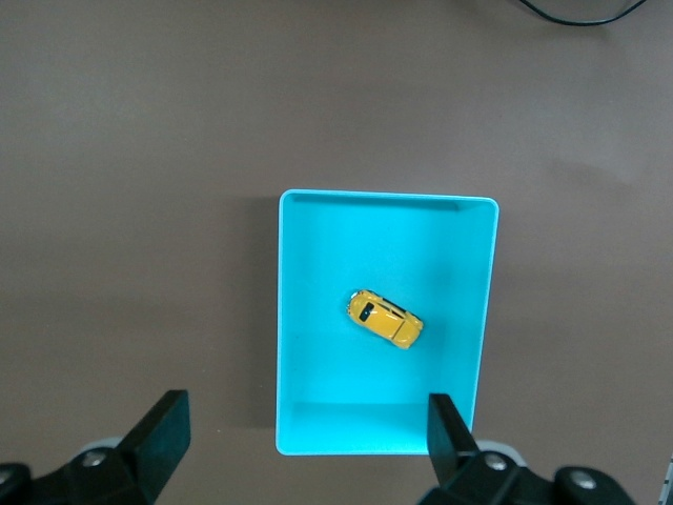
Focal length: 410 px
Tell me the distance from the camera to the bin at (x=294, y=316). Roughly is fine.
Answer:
About 0.56 meters
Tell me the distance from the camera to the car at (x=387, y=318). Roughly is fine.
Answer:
About 0.54 meters
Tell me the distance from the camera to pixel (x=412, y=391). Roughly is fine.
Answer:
About 0.60 meters
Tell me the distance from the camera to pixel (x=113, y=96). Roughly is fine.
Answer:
About 0.49 meters
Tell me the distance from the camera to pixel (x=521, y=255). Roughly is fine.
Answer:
About 0.56 meters
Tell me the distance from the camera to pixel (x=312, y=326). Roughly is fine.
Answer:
About 0.57 meters
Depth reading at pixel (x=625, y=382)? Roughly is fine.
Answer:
About 0.62 meters
